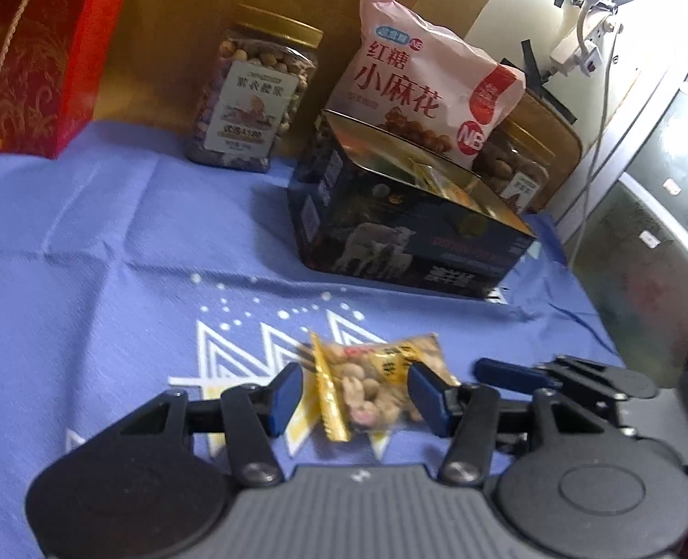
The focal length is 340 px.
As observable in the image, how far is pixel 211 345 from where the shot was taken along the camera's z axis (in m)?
0.16

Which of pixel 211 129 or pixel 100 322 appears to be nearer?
pixel 100 322

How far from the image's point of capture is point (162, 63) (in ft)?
0.88

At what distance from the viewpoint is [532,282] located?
0.39 meters

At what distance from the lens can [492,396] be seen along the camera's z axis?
8.9cm

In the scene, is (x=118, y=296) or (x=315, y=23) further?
(x=315, y=23)

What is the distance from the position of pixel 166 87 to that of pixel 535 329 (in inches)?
18.35

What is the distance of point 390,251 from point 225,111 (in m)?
0.18

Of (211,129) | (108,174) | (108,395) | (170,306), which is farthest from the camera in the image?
(211,129)

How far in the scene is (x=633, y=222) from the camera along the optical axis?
0.46m

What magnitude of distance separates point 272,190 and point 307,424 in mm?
216

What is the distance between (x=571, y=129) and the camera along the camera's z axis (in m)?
0.47

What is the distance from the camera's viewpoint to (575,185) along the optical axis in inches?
22.16

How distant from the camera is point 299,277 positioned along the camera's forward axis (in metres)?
0.22

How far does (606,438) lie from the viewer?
56 mm

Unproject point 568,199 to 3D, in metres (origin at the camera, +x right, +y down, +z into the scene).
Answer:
(0.457, -0.169, 0.579)

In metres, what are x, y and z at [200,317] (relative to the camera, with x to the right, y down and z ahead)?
(-0.074, 0.019, 0.163)

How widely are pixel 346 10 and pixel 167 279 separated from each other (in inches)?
12.88

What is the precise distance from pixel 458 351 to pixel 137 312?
208 millimetres

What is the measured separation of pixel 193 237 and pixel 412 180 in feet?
0.48

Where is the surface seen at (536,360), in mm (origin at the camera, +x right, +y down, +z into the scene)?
(179, 75, 275)

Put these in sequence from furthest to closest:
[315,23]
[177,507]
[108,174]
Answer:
[315,23], [108,174], [177,507]
